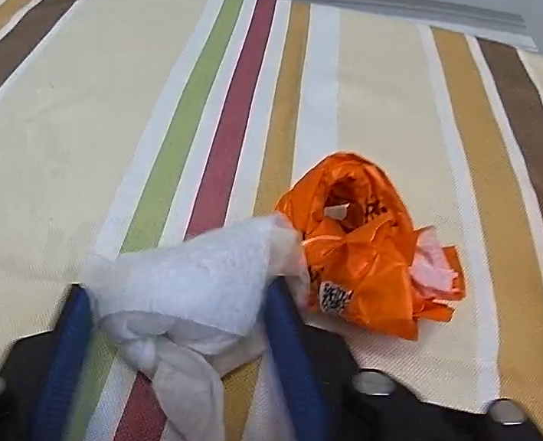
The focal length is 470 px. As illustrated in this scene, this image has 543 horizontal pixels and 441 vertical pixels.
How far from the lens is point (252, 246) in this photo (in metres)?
0.113

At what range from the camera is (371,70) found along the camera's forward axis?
0.740 ft

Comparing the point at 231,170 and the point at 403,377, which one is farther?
the point at 231,170

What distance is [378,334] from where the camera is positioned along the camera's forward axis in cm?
13.9

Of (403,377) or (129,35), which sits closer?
(403,377)

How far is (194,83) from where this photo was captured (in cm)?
20.9

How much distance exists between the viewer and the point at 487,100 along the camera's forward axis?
0.221 m

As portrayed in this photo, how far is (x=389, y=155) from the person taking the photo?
0.616 ft

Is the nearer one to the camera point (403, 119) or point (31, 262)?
point (31, 262)

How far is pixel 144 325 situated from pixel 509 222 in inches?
5.61

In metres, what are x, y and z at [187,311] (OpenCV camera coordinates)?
(-0.019, 0.021, 0.104)

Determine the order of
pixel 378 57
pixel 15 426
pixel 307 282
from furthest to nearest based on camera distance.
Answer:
pixel 378 57 → pixel 307 282 → pixel 15 426

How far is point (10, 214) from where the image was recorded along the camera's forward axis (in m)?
0.154

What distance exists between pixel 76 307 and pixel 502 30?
633 millimetres

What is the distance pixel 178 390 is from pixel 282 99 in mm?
138

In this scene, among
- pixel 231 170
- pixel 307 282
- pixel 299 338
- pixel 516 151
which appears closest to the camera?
pixel 299 338

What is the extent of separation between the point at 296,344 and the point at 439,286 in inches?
1.87

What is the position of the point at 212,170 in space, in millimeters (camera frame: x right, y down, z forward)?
(-22, -19, 176)

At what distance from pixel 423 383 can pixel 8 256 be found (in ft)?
0.463

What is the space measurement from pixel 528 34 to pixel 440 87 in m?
0.464

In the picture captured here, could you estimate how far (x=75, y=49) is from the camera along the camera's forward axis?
0.224 meters

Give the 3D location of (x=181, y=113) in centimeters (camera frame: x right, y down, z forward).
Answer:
(-3.8, -4.6, 19.5)

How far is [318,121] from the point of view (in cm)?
19.7
